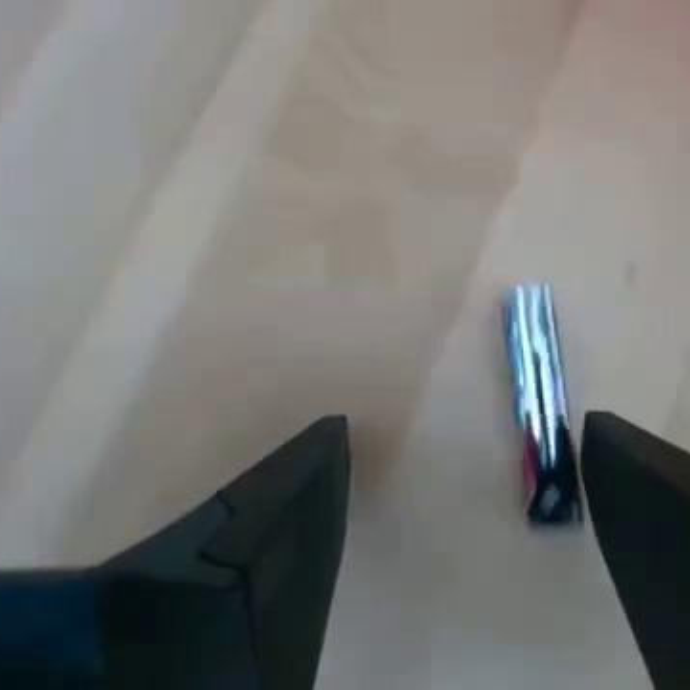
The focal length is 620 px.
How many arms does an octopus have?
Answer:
An octopus has eight arms.
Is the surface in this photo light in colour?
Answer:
Yes, the surface is light in colour.
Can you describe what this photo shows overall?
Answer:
A short, shiny metallic cylinder lies on a pale, wood-like surface. Two dark gripper fingers reach in from the bottom of the view, one on each side. The picture is somewhat blurry.
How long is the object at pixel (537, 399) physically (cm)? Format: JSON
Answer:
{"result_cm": 4.6}
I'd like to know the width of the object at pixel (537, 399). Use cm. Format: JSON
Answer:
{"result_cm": 1.0}
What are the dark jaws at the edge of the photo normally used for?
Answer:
Gripping and picking up objects
